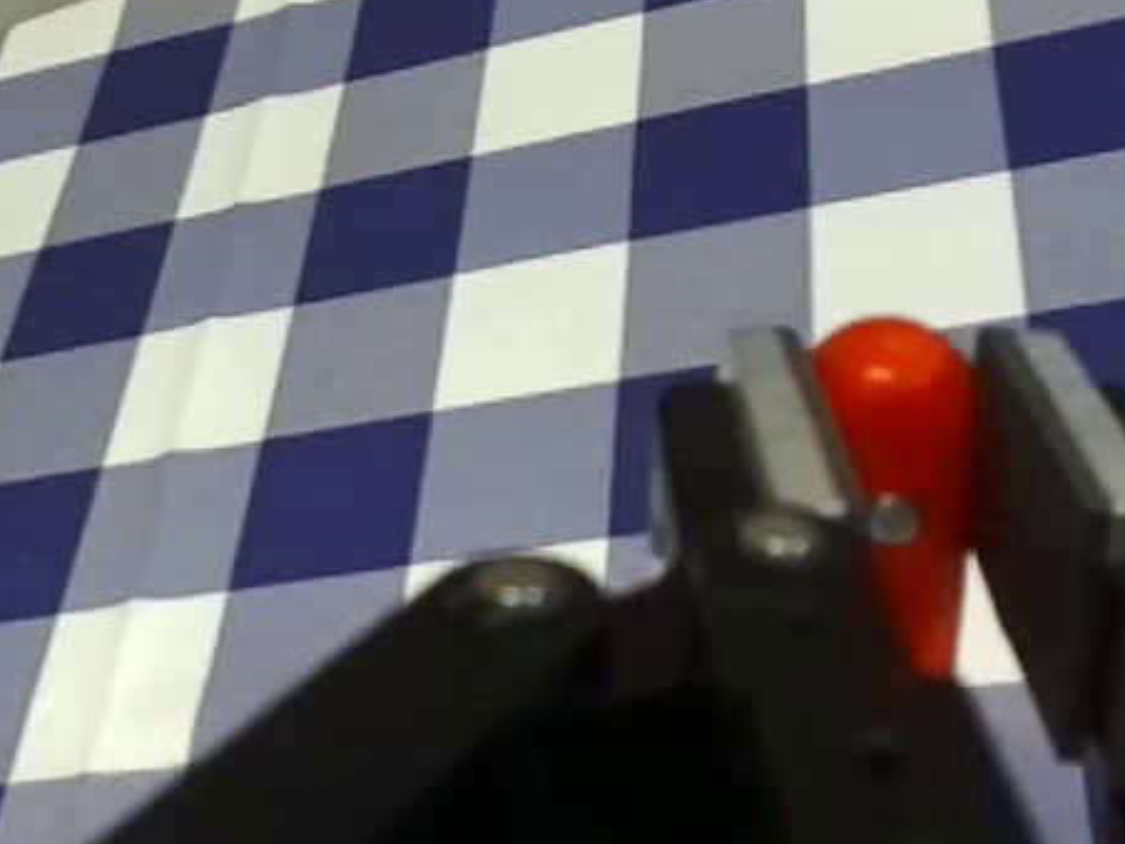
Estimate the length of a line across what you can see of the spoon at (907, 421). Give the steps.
Real size ≈ 2.8 cm
Edge pixels: (877, 316), (961, 603)
Size in the image = √((961 - 877)² + (603 - 316)²) = 299 px
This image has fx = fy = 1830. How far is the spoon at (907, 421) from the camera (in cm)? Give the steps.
Depth = focal length · real size / size in the image = 1830 · 2.8 / 299 = 17.1 cm
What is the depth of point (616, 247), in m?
0.422
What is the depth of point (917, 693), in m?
0.103
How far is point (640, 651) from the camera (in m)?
0.124
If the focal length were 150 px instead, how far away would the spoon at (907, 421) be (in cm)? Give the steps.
Depth = focal length · real size / size in the image = 150 · 2.8 / 299 = 1.4 cm
